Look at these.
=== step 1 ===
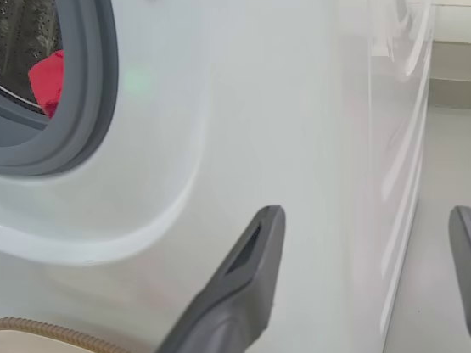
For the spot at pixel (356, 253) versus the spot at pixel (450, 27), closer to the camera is the spot at pixel (356, 253).
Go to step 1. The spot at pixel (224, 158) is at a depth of 9.0 in.
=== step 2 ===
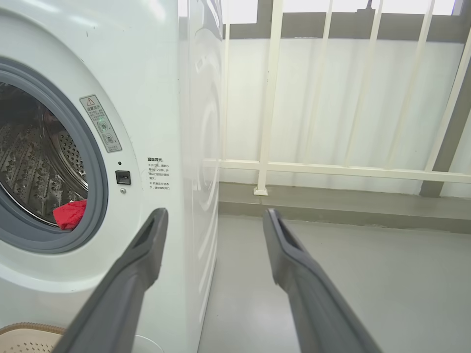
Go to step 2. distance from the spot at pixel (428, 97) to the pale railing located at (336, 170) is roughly 19.1 in
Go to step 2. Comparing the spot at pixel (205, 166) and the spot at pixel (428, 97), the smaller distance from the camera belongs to the spot at pixel (205, 166).
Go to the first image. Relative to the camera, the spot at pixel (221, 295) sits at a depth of 3.0 in.
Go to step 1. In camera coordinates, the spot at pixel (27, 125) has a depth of 16.6 in.
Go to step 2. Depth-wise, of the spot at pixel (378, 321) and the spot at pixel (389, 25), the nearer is the spot at pixel (378, 321).
